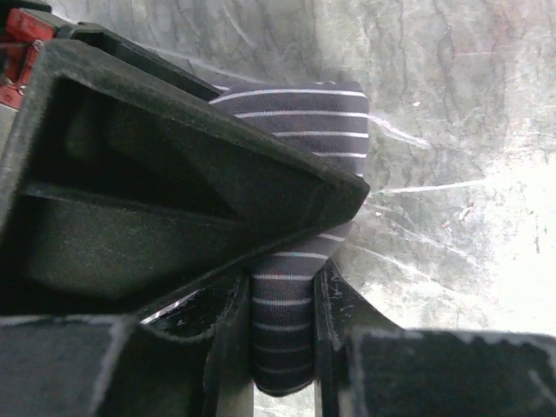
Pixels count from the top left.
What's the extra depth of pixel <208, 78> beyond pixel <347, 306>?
In this image, pixel <208, 78> is behind pixel <347, 306> by roughly 3 in.
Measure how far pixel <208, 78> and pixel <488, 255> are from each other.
The distance from pixel <208, 78> to pixel <488, 255> is 5 in.
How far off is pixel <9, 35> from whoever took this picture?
The distance between the lens and pixel <9, 35> is 3 in.
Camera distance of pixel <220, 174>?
From the lens, pixel <220, 174> is about 4 in away.
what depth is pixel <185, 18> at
In this image, the depth of pixel <185, 18> is roughly 6 in.
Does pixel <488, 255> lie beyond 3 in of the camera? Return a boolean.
true
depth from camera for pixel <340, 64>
Relative to the camera, pixel <340, 64> sits at a depth of 5 in.
